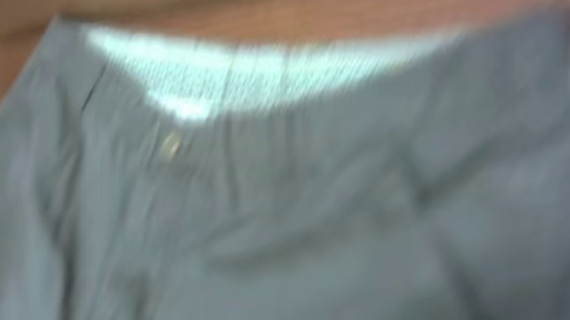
**Question:** Tell me if point 294,218 is farther away than point 167,91.
[A] Yes
[B] No
**Answer:** [B]

**Question:** please estimate depth for point 558,287
[A] 9 inches
[B] 5 inches
[C] 18 inches
[D] 2 inches
**Answer:** [A]

**Question:** Distance of point 73,215 from the lens?
[A] 15 inches
[B] 8 inches
**Answer:** [A]

**Question:** Please compute the straight-line distance between point 167,91 and point 294,218.
[A] 2 inches
[B] 6 inches
[C] 3 inches
**Answer:** [B]

**Question:** In three-dimensional space, how far apart are point 153,128 and point 558,287?
[A] 17 inches
[B] 11 inches
**Answer:** [B]

**Question:** Could you figure out which of point 537,208 and point 153,128 is farther away?
[A] point 153,128
[B] point 537,208
**Answer:** [A]

**Question:** Given 5 inches, is point 514,236 nearer the camera than that?
[A] Yes
[B] No
**Answer:** [B]

**Question:** Please determine how far apart point 73,215 and point 537,208 are.
[A] 13 inches
[B] 19 inches
**Answer:** [A]

